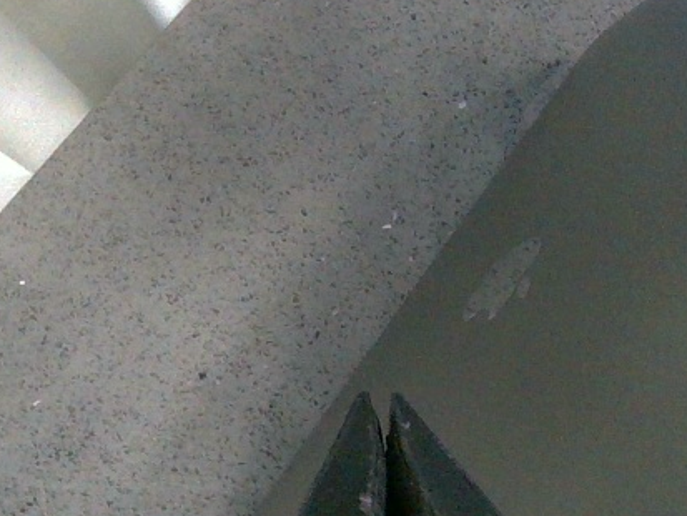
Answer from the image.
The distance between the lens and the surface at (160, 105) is 14.8 in.
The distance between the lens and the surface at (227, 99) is 14.5 in.
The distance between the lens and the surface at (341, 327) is 12.2 in.
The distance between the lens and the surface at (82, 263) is 13.7 in.
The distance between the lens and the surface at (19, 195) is 14.6 in.
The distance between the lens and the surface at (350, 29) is 14.6 in.
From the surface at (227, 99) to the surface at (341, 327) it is 5.9 in.
